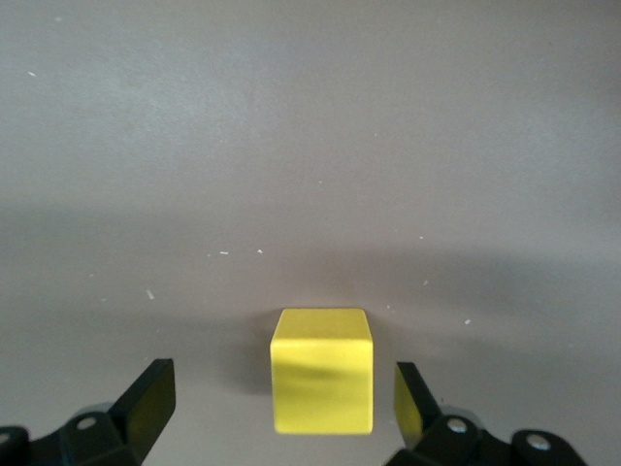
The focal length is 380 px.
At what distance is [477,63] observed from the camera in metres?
0.202

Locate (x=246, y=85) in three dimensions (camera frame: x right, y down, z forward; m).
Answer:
(-0.037, -0.083, 0.209)

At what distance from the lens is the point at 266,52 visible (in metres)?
0.206

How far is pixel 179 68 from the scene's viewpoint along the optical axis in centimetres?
20.9

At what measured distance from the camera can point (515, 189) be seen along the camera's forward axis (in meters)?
0.212

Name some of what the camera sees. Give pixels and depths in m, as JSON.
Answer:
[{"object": "block", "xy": [322, 383], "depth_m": 0.184}]

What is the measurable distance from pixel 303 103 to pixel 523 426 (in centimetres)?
23.9

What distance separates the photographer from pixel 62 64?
0.211 metres

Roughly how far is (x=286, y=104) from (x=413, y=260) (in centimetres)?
11.5

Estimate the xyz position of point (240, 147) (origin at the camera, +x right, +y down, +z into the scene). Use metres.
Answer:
(-0.042, -0.050, 0.214)

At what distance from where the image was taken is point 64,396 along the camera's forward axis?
243mm

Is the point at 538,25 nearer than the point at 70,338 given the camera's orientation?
Yes

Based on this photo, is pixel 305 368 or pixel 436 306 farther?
pixel 436 306

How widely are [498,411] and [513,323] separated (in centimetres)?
5.8

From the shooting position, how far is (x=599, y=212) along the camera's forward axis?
0.694 ft

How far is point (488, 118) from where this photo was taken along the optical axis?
0.207 meters

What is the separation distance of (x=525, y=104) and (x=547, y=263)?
92mm
